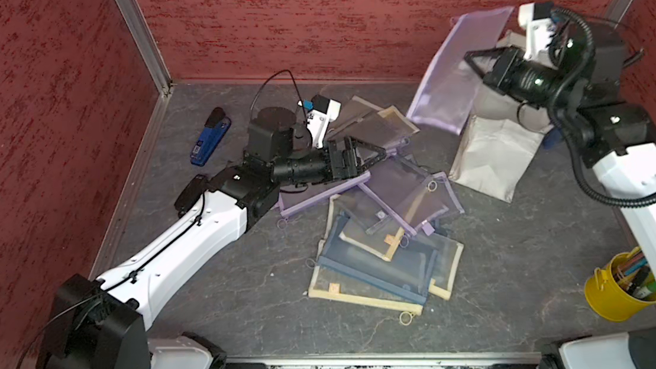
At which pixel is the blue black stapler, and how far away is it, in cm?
(217, 122), 108.1 cm
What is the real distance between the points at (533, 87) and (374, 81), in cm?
71.7
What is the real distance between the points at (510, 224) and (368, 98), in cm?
48.7
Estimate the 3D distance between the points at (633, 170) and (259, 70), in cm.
97.7
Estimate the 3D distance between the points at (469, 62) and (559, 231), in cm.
50.7
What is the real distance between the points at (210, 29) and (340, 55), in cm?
34.8
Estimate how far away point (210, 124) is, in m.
1.086
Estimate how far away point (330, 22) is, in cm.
110.1
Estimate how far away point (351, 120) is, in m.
1.091
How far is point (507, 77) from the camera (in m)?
0.602
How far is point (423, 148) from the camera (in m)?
1.097
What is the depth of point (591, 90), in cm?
52.3
